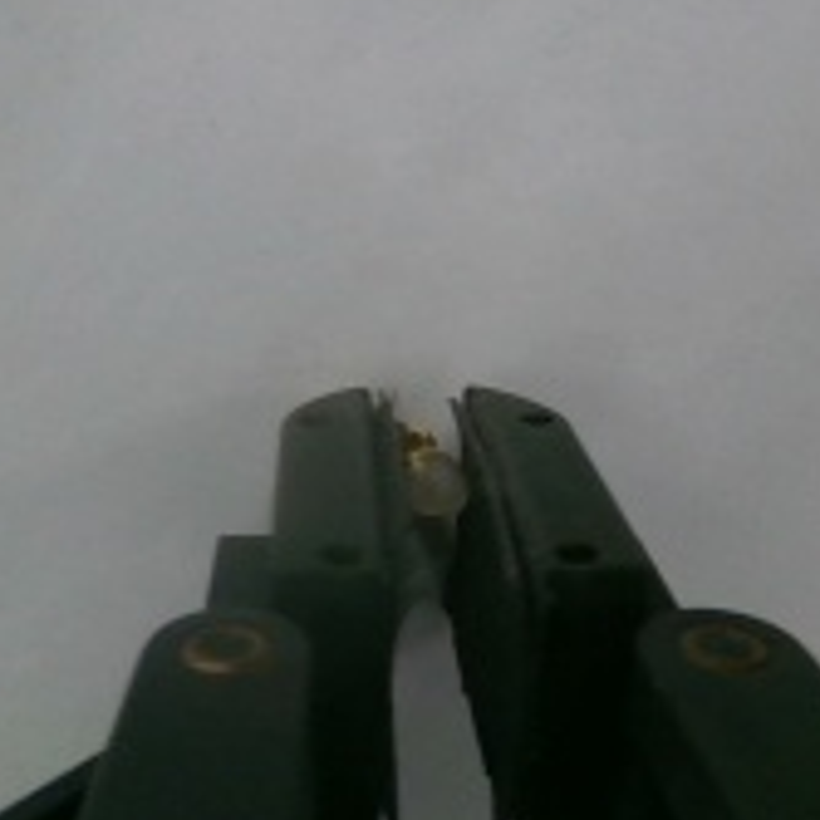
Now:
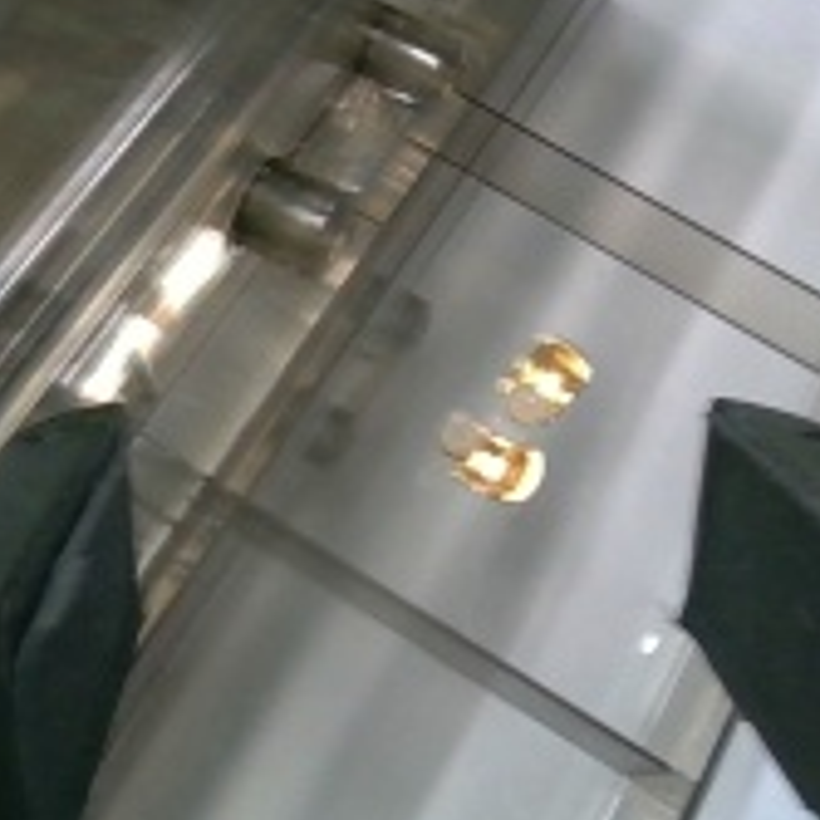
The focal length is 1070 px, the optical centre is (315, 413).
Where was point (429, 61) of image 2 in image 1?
moved
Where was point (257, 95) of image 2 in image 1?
moved
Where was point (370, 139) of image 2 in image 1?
moved
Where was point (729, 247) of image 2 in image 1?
out of view
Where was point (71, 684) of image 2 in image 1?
on the gripper
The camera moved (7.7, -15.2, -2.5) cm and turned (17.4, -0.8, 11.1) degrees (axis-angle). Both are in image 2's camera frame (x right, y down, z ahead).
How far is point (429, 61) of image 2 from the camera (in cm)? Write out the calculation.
Match in image 1: it moved, so can't triangulate
Depth by eye ≈ 12.3 cm
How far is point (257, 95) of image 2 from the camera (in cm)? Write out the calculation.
Match in image 1: it moved, so can't triangulate
Depth by eye ≈ 11.1 cm
